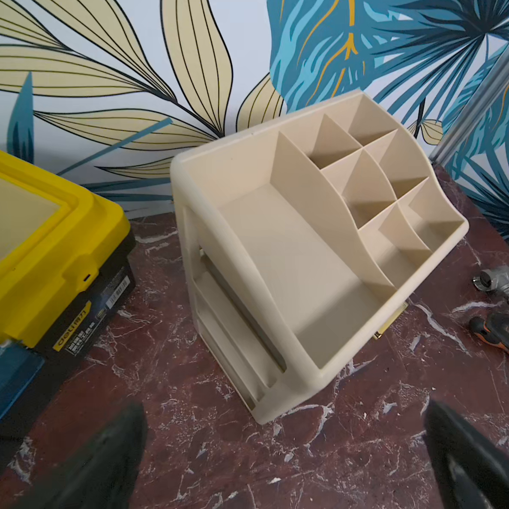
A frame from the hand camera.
how far is the beige organizer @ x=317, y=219 in front of gripper along the direction its pointing
Give it in centimetres.
Answer:
16.5
Estimate how far the yellow toolbox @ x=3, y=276 sits to the left or right of the gripper tips. Give it in centimetres. Positive means right.
Answer:
-22.3
Forward distance along the gripper's axis, fingertips to the yellow toolbox in centimetres?
Answer:
13.3
Relative to the hand, does the beige organizer fall on the left or right?
Answer:
right
How much higher or lower than the tool line is the beige organizer, as seen by the wrist camera in centimetres? Use signs: + is up.
Answer:
0.1
